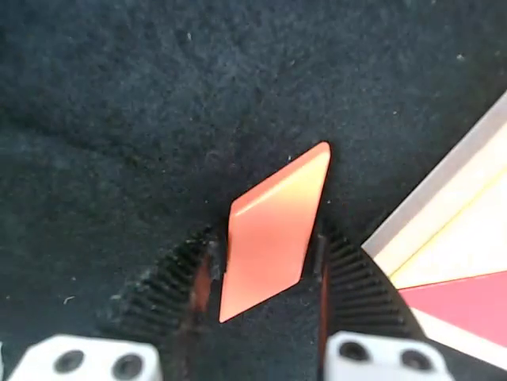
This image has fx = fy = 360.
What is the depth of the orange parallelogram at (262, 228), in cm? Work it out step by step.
True size: about 2.7 cm
Opposite edges: (229, 220), (308, 241)
Apparent size = sqrt((308 - 229)^2 + (241 - 220)^2) = 82 px
Depth = focal length * true size / apparent size = 360 * 2.7 / 82 = 11.9 cm
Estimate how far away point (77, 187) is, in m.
0.111
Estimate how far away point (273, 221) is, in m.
0.112
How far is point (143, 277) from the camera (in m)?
0.099
